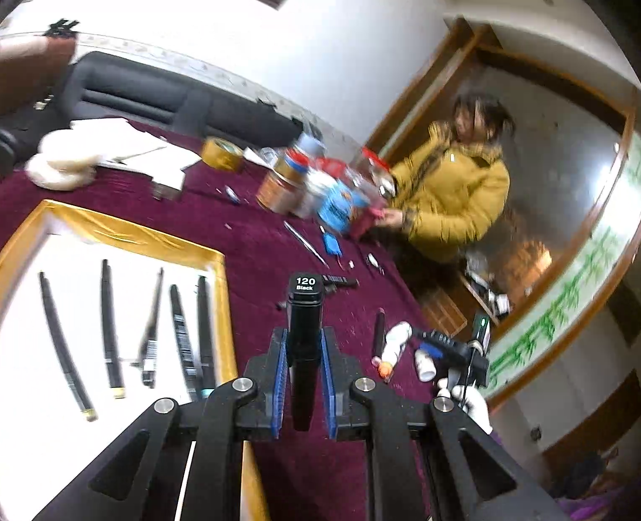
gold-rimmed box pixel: (118, 234)
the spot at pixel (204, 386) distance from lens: 7.0 inches.
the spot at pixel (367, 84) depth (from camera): 61.5 inches.
